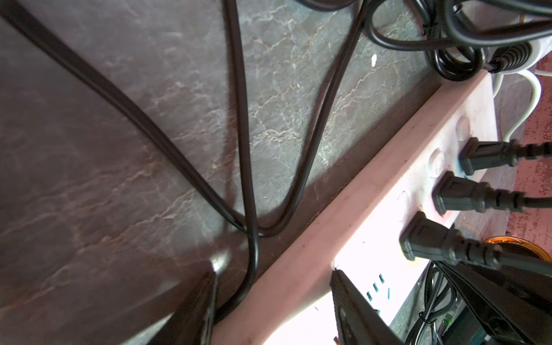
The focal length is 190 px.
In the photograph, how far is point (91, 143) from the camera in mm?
66

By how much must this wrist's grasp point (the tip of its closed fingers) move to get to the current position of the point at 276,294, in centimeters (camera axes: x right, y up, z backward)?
(0.1, -0.7, -0.1)

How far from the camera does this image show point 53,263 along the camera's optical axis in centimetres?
6.6

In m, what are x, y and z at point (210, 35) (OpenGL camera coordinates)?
(-0.026, 0.052, -0.079)

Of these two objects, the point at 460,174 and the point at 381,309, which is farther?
the point at 460,174

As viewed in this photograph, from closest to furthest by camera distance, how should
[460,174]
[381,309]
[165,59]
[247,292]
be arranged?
[165,59], [247,292], [381,309], [460,174]

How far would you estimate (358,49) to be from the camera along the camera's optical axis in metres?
0.121

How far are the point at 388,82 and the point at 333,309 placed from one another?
0.143 meters

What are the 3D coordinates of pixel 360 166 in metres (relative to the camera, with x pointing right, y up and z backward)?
(0.062, 0.004, -0.140)

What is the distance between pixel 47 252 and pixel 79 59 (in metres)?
0.061

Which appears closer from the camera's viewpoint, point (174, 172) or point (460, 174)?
point (174, 172)

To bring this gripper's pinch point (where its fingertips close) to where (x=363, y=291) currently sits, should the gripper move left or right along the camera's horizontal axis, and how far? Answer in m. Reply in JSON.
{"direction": "right", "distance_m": 0.053}

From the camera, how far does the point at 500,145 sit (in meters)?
0.139

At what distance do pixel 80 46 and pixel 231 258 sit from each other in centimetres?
9.7

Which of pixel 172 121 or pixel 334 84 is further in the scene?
pixel 334 84

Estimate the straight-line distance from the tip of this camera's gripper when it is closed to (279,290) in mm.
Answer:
6

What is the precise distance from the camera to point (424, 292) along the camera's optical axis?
245 mm

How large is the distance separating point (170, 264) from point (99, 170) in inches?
1.78

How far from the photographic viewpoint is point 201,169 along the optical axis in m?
0.086

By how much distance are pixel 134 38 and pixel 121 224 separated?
63 millimetres

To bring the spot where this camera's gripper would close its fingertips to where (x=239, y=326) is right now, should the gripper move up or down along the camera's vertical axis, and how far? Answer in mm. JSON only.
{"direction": "down", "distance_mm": 18}

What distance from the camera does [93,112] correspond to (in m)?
0.065

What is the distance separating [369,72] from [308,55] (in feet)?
0.172

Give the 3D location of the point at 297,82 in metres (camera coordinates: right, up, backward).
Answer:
(0.013, 0.044, -0.103)

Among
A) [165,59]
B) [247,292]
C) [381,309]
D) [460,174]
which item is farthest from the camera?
[460,174]

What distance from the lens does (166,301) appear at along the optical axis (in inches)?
3.44

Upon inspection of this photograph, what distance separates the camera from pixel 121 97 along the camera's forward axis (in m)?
0.068
